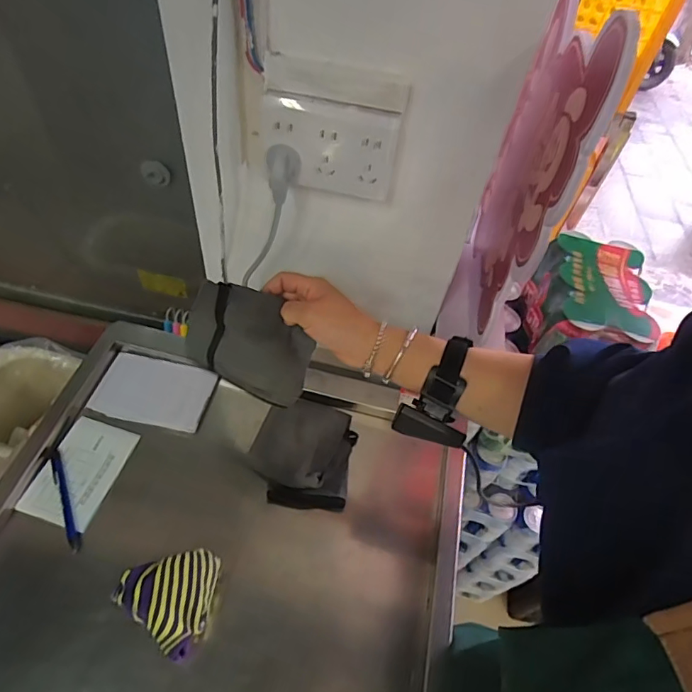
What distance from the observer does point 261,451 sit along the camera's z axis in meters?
0.630

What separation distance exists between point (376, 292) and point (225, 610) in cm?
43.0

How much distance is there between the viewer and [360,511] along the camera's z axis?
0.805 meters

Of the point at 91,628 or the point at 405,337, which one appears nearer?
the point at 405,337

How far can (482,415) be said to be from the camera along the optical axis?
1.487ft

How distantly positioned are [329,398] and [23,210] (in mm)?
1233

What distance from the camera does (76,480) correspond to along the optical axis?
0.602 metres

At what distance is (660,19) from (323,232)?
0.819 meters

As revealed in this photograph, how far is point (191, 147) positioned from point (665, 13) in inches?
36.23

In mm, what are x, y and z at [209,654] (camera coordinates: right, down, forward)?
(-144, 324, 515)

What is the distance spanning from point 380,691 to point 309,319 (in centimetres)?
39.8

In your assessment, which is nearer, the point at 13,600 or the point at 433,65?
the point at 433,65

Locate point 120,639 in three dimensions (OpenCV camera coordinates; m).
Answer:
(-0.242, 0.314, 0.524)

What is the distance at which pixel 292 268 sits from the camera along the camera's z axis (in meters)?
0.670

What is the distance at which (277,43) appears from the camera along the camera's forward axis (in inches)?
17.23

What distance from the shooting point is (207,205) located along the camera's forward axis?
1.979ft

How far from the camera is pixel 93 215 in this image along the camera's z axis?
1.533 metres

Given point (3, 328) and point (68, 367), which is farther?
point (3, 328)

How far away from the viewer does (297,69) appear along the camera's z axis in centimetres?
44.8

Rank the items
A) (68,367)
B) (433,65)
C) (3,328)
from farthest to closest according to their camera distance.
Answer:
(3,328)
(68,367)
(433,65)

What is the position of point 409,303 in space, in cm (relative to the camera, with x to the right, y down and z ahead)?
(8.7, -5.9, 67.1)

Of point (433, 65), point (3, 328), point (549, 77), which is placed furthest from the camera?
point (3, 328)

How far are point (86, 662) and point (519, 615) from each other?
3.716 ft
